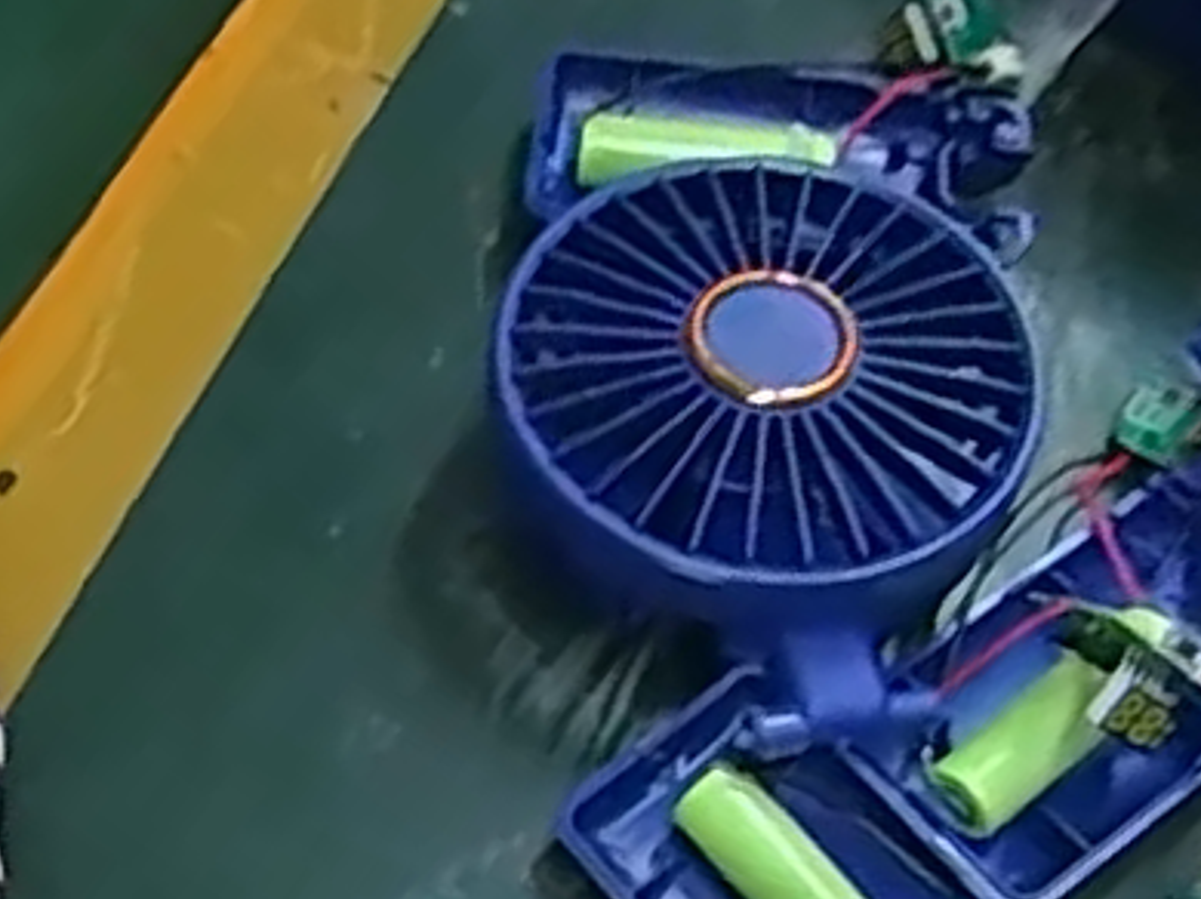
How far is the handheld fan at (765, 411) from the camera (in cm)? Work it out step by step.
Endpoints: (761, 151), (761, 751)
True size: about 10.5 cm
Size in the image = 751 - 151 = 600 px
Focal length: about 1830 px
Depth = focal length * true size / size in the image = 1830 * 10.5 / 600 = 32.0 cm
